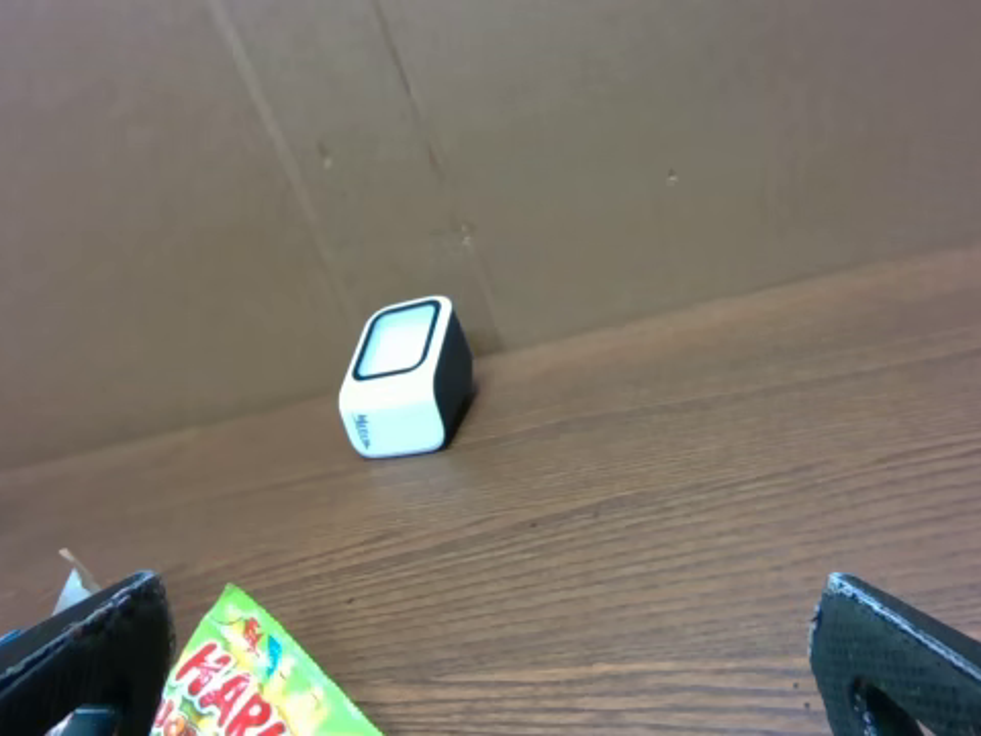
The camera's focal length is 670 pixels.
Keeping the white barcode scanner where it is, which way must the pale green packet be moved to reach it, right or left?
right

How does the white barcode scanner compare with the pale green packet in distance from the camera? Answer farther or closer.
farther

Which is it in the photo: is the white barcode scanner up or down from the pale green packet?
up

